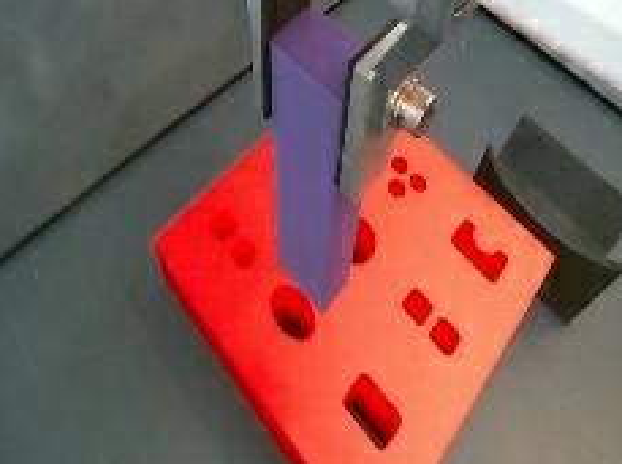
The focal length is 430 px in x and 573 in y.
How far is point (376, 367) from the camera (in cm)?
29.4
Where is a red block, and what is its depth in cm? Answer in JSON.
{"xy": [365, 397], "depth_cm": 30.6}
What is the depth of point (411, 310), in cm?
33.4
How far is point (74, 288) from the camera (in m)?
0.364
